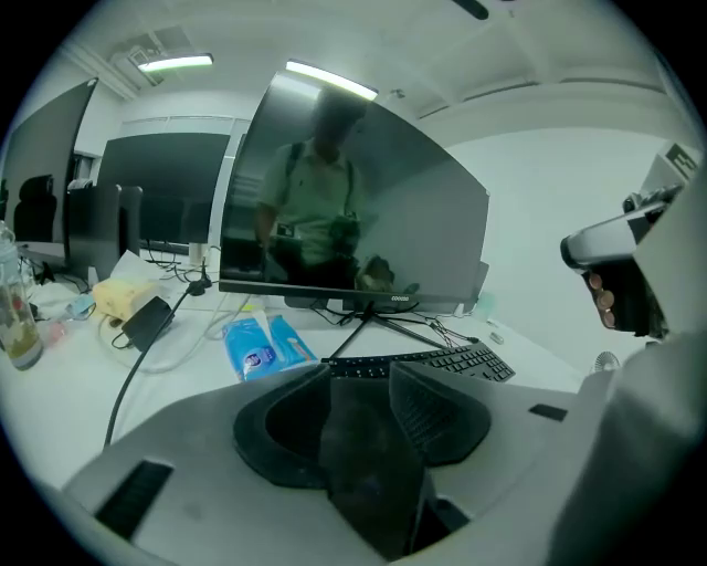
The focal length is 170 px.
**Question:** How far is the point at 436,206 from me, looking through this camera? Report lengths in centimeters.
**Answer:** 31.7 cm

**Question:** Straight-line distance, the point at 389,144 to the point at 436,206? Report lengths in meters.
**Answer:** 0.159 m

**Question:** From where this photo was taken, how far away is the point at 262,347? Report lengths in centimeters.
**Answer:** 18.5 cm

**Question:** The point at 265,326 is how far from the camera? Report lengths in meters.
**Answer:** 0.221 m

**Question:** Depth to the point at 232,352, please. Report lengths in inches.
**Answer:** 6.9 in

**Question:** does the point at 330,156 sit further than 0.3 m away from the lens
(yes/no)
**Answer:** no

